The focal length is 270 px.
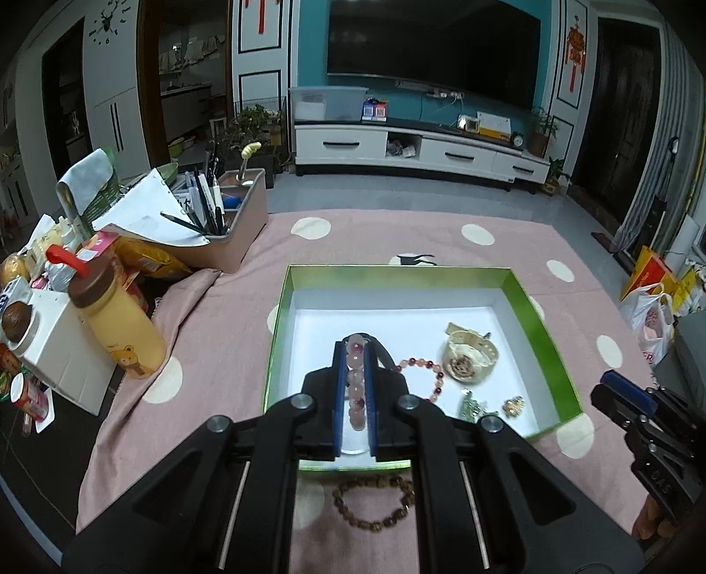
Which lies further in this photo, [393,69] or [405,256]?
[393,69]

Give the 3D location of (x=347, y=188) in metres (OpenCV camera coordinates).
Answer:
(-0.035, -0.585, 1.673)

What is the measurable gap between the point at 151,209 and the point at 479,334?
49.6cm

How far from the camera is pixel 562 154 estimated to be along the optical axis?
1.858m

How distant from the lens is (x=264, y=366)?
0.905 ft

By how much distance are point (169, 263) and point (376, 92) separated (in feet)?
6.376

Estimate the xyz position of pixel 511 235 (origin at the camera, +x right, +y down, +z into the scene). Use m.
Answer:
(0.343, -0.096, 0.512)

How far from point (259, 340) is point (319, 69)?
1.978 m

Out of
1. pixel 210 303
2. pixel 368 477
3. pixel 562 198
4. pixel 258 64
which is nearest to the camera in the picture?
pixel 368 477

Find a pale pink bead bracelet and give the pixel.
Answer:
(356, 380)

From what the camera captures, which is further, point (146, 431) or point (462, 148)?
point (462, 148)

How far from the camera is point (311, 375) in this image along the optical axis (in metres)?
0.095

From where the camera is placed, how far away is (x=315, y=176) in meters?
1.793

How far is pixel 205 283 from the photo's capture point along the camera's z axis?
1.122 feet

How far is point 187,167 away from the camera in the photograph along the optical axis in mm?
2135

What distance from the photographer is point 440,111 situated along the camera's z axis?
173.2cm

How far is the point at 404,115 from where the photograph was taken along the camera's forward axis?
1.776 meters

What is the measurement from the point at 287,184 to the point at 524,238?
1.528 m
